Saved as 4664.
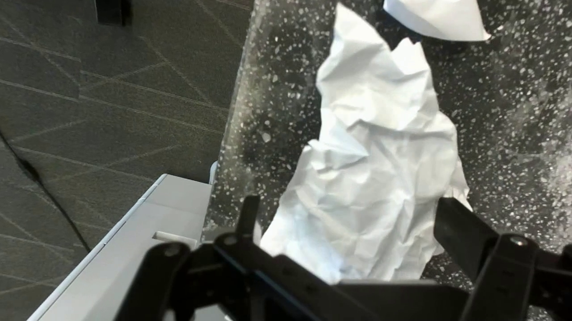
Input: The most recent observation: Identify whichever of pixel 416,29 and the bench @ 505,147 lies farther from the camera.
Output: The bench @ 505,147
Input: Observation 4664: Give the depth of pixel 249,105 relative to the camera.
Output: 18.1cm
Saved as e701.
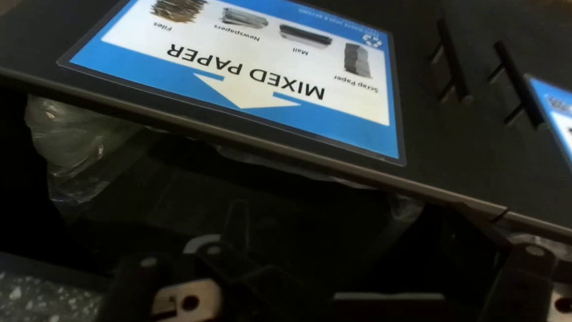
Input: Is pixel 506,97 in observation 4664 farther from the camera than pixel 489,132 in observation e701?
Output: No
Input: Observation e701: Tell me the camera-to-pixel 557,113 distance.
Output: 44.3cm
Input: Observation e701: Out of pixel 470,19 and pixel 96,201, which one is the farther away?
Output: Pixel 470,19
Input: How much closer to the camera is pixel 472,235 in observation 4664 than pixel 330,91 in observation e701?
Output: 22.7cm
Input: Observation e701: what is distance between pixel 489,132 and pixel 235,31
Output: 28.0cm
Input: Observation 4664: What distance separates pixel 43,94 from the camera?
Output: 102.3cm
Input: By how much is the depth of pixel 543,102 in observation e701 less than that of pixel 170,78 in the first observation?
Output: 56.1cm
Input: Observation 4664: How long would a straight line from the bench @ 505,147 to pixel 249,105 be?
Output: 14.9cm
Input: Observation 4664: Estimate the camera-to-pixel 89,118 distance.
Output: 105.6cm
